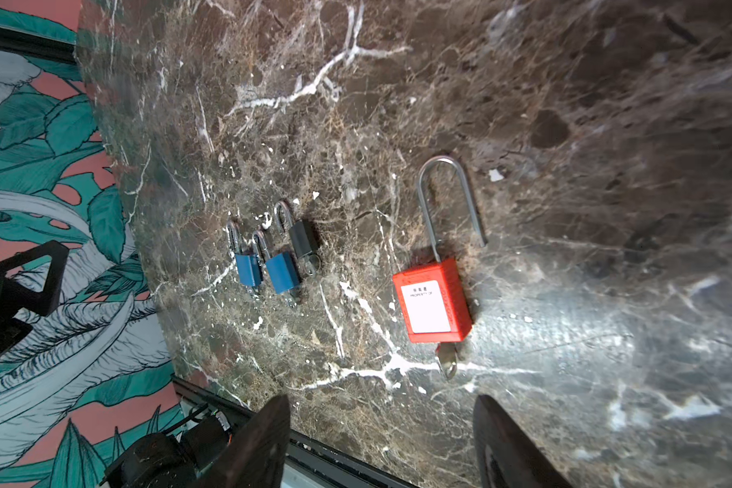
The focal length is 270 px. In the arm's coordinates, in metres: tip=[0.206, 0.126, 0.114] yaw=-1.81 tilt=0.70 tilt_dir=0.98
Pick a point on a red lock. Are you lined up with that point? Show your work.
Red lock: pixel (432, 302)
Spot straight below the gripper: (477, 304)
Error right in the image ≈ -0.020 m
Error up in the image ≈ 0.003 m
Image right, in the arm's axes = (cos(yaw), sin(yaw)) = (cos(-1.81), sin(-1.81)) = (-0.237, -0.972)
Image up, in the arm's axes = (-sin(yaw), cos(yaw)) = (0.972, -0.237)
Move = error right · image right + error up · image up = -0.020 · (-0.237, -0.972) + 0.003 · (0.972, -0.237) = (0.008, 0.019) m
Target = tip + move = (0.206, 0.126) + (0.008, 0.019) = (0.214, 0.145) m
Distance to move = √(0.008² + 0.019²) = 0.021 m
Lined up (within 0.02 m)? 0.021 ≥ 0.02, so no
